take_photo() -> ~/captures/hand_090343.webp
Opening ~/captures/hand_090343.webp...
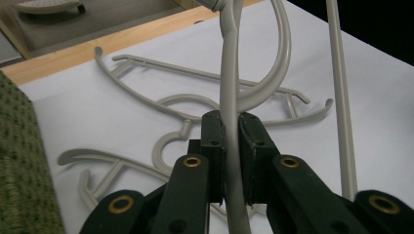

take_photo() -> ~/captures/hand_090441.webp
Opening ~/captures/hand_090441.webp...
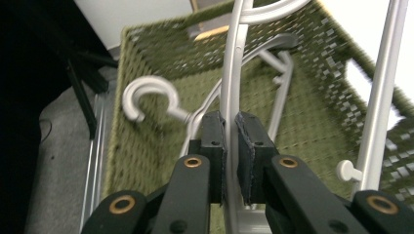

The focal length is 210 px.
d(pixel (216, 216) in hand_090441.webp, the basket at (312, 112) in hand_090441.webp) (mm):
192
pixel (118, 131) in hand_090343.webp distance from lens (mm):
304
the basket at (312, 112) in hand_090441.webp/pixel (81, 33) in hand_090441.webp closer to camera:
basket at (312, 112) in hand_090441.webp
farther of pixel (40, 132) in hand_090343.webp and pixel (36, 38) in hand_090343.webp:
pixel (36, 38) in hand_090343.webp
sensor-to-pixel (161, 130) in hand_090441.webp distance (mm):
335
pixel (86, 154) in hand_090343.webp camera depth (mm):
271
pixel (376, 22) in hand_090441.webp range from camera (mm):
368
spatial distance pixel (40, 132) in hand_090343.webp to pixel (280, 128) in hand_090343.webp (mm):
347
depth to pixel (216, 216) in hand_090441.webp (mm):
255
